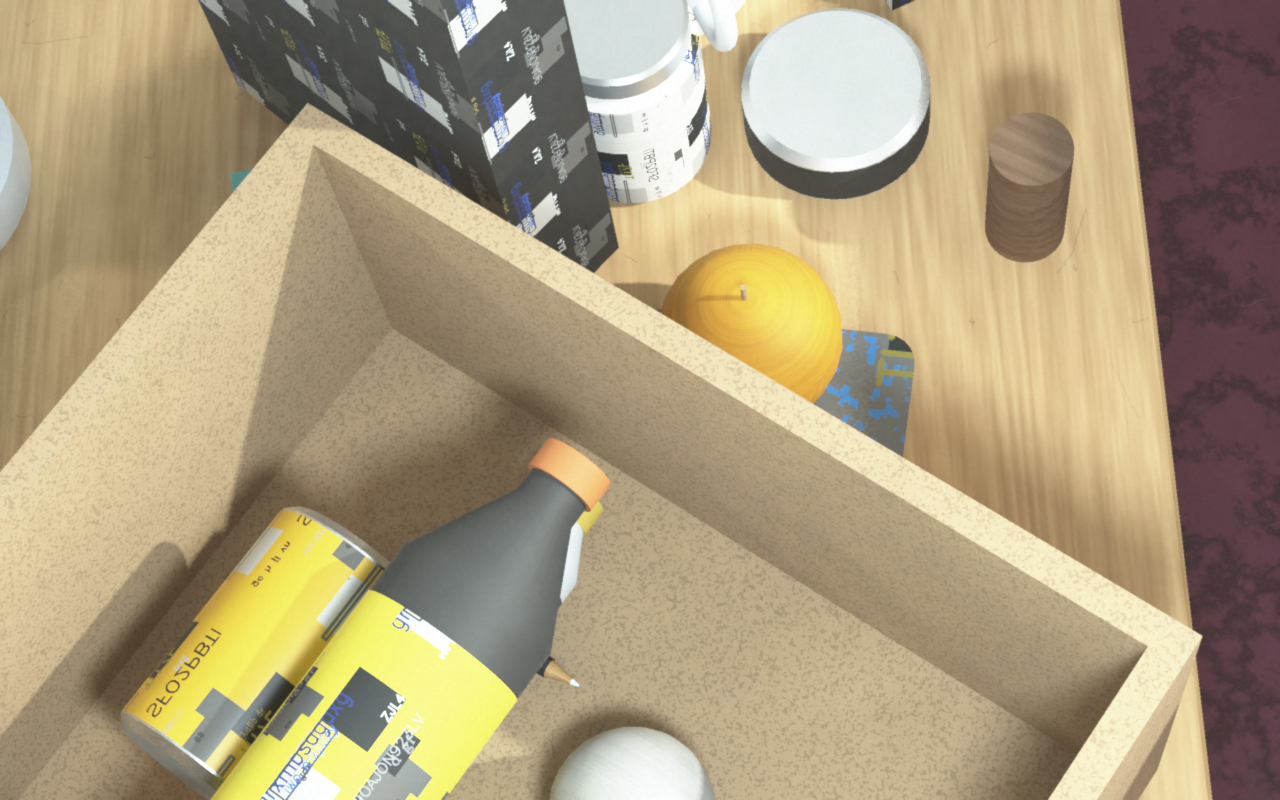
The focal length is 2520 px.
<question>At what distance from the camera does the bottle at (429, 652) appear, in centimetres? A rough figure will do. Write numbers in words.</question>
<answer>Ninety-two centimetres</answer>
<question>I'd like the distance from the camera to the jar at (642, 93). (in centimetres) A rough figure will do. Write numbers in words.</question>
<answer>One hundred seven centimetres</answer>
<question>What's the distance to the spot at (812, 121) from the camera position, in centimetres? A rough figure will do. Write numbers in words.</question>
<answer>One hundred twelve centimetres</answer>
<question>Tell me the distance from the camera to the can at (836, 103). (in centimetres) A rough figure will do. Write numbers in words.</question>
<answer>One hundred thirteen centimetres</answer>
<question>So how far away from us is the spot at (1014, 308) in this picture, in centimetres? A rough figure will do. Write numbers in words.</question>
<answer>One hundred twelve centimetres</answer>
